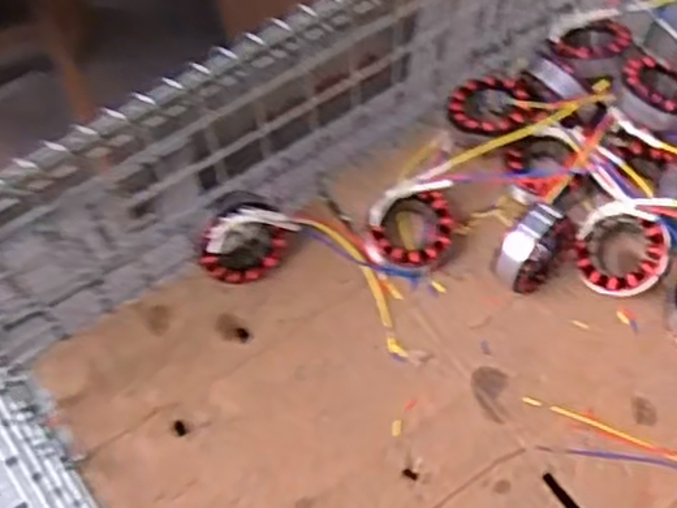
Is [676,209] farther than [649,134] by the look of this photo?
No

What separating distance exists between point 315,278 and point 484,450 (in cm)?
22.7

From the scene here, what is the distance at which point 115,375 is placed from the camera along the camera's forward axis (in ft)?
2.526

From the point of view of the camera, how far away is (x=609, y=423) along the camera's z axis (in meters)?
0.767

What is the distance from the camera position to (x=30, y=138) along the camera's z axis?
1141mm

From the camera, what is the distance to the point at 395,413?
0.776m

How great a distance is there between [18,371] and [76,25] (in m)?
0.447

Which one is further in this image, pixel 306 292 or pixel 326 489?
pixel 306 292

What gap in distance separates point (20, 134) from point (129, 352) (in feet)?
1.614

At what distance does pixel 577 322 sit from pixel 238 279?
0.327 m

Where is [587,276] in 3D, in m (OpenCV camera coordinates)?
(0.238, 0.022, 0.809)

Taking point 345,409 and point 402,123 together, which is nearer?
point 345,409

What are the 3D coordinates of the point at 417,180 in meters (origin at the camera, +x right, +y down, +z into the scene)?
(0.077, -0.072, 0.827)

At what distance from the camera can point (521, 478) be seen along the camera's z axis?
0.750 m

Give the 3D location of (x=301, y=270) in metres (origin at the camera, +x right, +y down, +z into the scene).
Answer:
(-0.036, 0.016, 0.828)

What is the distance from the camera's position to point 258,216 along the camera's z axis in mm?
769

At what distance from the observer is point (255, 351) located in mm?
811

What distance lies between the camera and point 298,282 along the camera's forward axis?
827 millimetres

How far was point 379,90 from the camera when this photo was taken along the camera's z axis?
0.844 m

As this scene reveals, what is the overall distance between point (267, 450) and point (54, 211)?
28.1 centimetres

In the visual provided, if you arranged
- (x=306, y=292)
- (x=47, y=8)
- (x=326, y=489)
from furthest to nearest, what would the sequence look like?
1. (x=47, y=8)
2. (x=306, y=292)
3. (x=326, y=489)

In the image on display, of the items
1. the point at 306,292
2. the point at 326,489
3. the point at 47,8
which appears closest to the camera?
the point at 326,489
